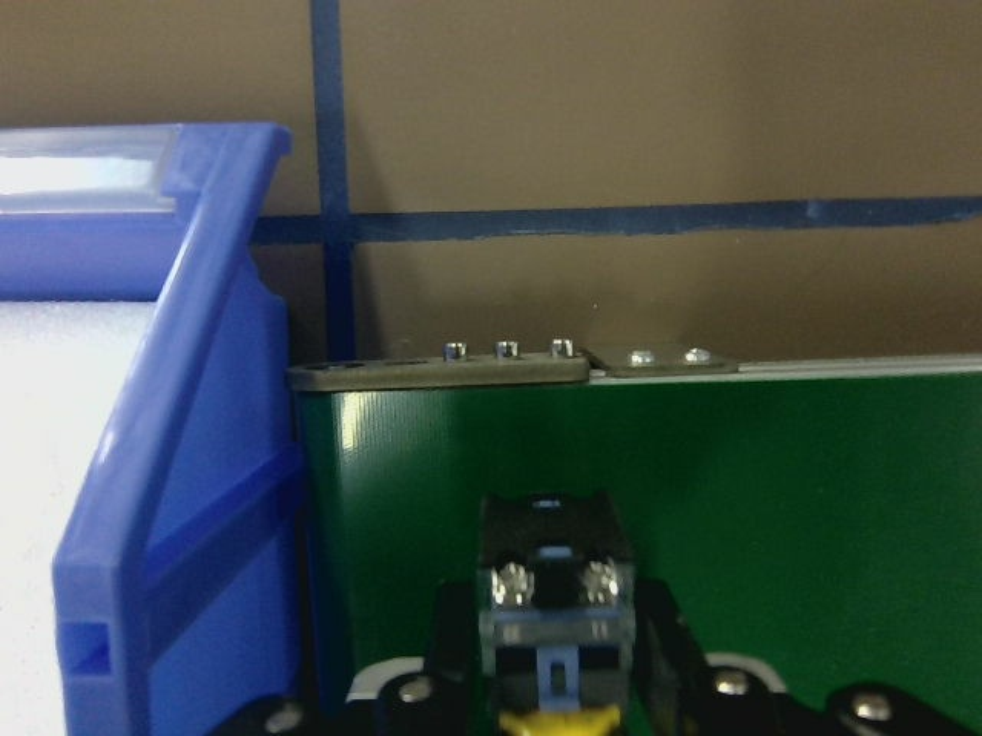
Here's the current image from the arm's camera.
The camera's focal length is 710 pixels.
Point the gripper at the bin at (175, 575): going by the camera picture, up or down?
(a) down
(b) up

b

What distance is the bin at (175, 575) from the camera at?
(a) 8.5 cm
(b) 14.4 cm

b

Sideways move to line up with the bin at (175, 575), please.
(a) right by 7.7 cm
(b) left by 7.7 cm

b

